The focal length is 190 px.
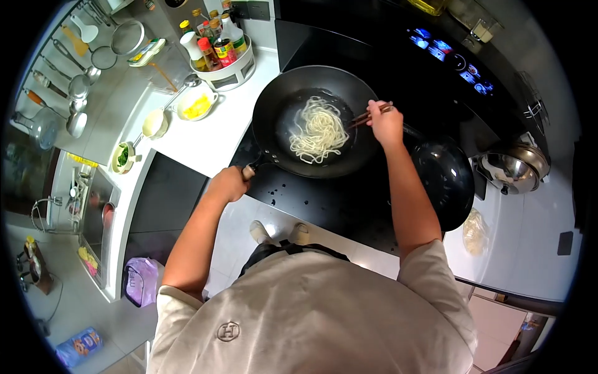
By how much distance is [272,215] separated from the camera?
1.388m

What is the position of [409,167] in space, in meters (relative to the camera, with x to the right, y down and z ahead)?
(0.224, -0.036, 0.328)

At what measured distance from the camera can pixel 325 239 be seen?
1373 millimetres

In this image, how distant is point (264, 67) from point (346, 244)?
1337 millimetres

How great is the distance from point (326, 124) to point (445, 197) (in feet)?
1.675

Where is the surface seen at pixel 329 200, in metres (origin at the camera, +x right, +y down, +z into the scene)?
(0.111, 0.050, 0.618)

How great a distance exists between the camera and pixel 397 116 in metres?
0.340

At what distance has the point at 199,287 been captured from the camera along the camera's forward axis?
0.301 meters

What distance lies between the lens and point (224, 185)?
1.250 ft

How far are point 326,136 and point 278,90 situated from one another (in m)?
0.201

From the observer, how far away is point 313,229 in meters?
1.348

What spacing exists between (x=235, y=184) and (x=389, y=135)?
334mm

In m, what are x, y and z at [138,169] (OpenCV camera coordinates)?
(-0.682, -0.068, 0.622)

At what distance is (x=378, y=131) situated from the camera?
0.361m

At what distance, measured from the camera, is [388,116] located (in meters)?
0.342

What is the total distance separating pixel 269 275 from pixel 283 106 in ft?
1.521

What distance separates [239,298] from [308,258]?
0.546 feet

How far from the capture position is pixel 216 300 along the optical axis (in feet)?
0.796
